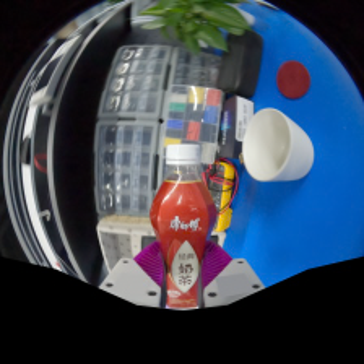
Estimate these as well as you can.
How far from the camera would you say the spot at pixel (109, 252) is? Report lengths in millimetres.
354 millimetres
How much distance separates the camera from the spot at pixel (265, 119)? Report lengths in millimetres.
149 millimetres
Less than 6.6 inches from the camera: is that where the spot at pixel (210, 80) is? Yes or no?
No
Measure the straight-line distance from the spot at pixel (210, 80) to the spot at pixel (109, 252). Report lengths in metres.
0.617 metres
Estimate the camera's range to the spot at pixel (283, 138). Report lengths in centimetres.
16.0 centimetres
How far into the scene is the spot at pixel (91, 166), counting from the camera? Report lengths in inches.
17.8 inches
